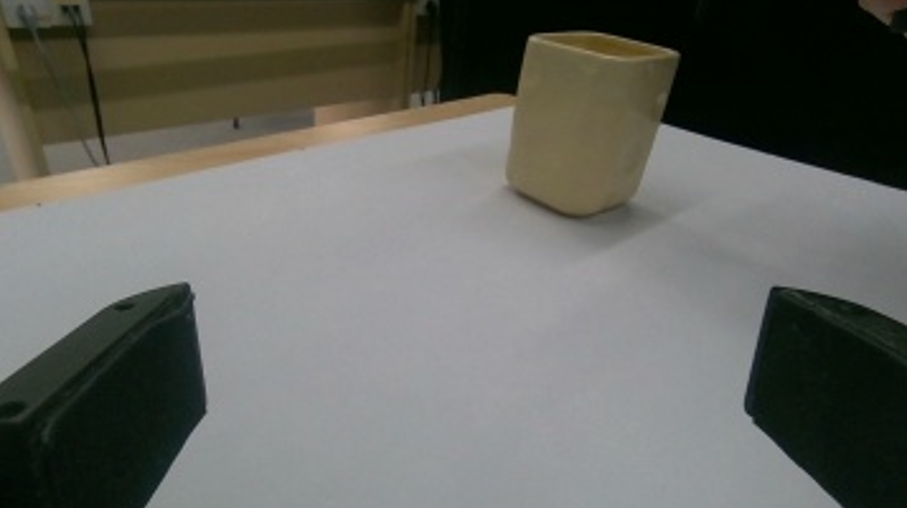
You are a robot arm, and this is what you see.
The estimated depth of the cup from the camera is 34 cm.
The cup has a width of 10 cm.
